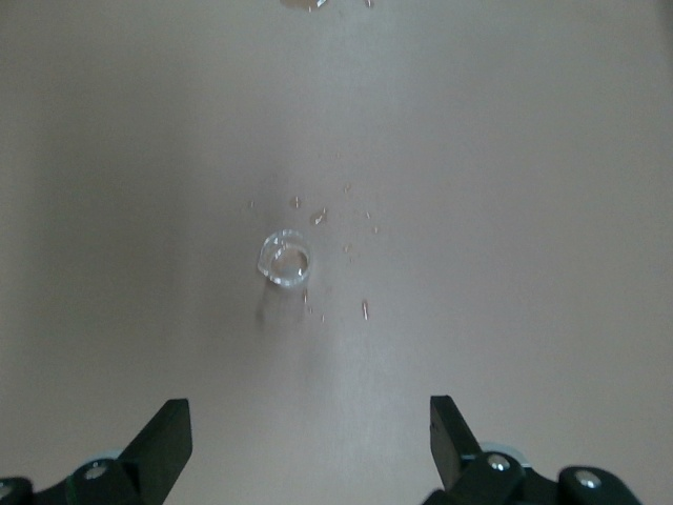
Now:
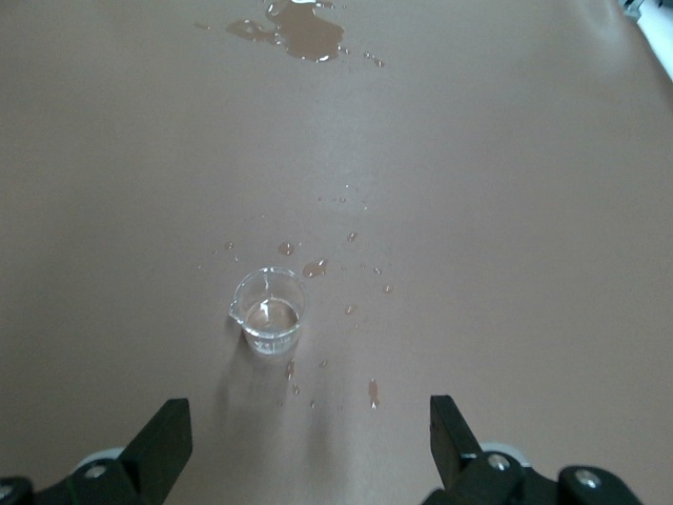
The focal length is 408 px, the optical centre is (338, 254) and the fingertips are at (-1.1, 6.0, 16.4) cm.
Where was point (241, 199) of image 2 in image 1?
[255, 162]
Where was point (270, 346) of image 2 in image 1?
[289, 280]
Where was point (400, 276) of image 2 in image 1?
[386, 219]
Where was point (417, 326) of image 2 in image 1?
[399, 258]
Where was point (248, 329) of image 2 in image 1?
[272, 278]
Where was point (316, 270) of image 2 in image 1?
[320, 218]
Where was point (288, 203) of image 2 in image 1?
[294, 162]
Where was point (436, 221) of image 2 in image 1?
[419, 168]
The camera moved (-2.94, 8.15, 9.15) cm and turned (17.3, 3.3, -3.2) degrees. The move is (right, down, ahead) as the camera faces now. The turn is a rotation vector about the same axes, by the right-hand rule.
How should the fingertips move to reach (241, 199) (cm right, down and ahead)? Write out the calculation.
Match in image 1: (255, 162)
Lens distortion: small
Corrected for the turn = (255, 162) rotated by (-17.3, -3.3, 3.2) degrees = (234, 281)
Shift in y = 281 - 199 = 82 px
Pixels from centre = 281 - 254 = 27 px
Depth = (focal length * move down - pixels from centre * move ahead) / shift = (408 * 8.15 - 27 * 9.15) / 82 = (3325.2 - 247.05) / 82 = 3078.15 / 82 = 37.5 cm
Right of the camera = (x - centre x) * depth / focal length = (241 - 338) * 37.5 / 408 = -8.9 cm
Down from the camera = (y - centre y) * depth / focal length = (199 - 254) * 37.5 / 408 = -5.1 cm
From the fingertips = (right, down, depth) - fingertips = (-8.9, -5.1, 37.5) - (-1.1, 6.0, 16.4) = (-7.8, -11.1, 21.1) cm
Is that point where the fingertips would close? no
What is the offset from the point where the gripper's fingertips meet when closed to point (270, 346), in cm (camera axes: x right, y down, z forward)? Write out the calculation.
Match in image 1: (289, 280)
Lens distortion: small
Corrected for the turn = (289, 280) rotated by (-17.3, -3.3, 3.2) degrees = (256, 407)
Shift in y = 407 - 346 = 61 px
Pixels from centre = 407 - 254 = 153 px
Depth = (focal length * move down - pixels from centre * move ahead) / shift = (408 * 8.15 - 153 * 9.15) / 61 = (3325.2 - 1399.95) / 61 = 1925.25 / 61 = 31.6 cm
Right of the camera = (x - centre x) * depth / focal length = (270 - 338) * 31.6 / 408 = -5.3 cm
Down from the camera = (y - centre y) * depth / focal length = (346 - 254) * 31.6 / 408 = 7.1 cm
From the fingertips = (right, down, depth) - fingertips = (-5.3, 7.1, 31.6) - (-1.1, 6.0, 16.4) = (-4.2, 1.1, 15.2) cm
Is that point where the fingertips would close? no
